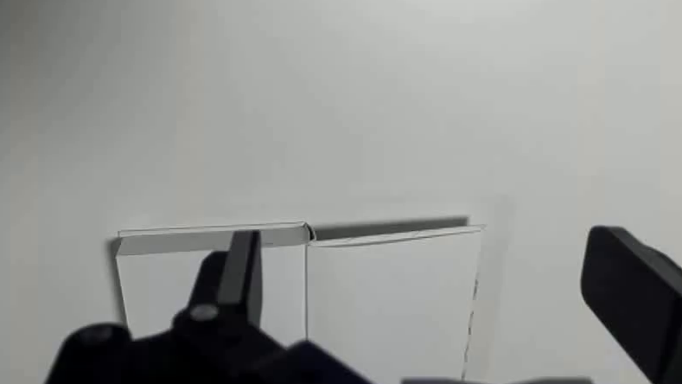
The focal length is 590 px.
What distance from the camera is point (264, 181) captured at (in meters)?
0.56

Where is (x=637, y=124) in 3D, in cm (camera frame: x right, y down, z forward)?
(28.6, -6.5, 59.2)

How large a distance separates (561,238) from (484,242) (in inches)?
3.28

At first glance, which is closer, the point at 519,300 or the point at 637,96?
the point at 637,96

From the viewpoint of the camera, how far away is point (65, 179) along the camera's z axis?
52.7cm

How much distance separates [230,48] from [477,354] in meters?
0.44

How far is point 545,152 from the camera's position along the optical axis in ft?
1.94

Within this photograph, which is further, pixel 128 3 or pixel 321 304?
pixel 321 304

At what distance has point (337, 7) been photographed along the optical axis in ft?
1.63

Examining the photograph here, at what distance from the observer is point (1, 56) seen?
18.56 inches

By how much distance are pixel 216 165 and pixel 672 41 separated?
0.43m

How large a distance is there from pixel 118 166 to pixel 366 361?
327 mm

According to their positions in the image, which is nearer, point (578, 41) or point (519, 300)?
point (578, 41)

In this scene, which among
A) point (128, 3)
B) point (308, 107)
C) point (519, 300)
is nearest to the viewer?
point (128, 3)

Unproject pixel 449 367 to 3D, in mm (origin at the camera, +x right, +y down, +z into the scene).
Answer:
(119, 194, 668)

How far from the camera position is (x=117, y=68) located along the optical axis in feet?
1.61

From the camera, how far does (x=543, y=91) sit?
56.1 centimetres

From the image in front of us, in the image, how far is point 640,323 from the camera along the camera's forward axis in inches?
5.52

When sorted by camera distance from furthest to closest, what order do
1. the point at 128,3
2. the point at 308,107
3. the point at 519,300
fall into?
the point at 519,300 > the point at 308,107 > the point at 128,3

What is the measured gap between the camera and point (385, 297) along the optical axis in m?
0.60

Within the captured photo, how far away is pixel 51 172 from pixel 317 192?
246mm

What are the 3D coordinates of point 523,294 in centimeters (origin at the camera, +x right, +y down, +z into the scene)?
(19.9, 11.2, 66.6)

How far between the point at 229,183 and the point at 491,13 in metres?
0.28
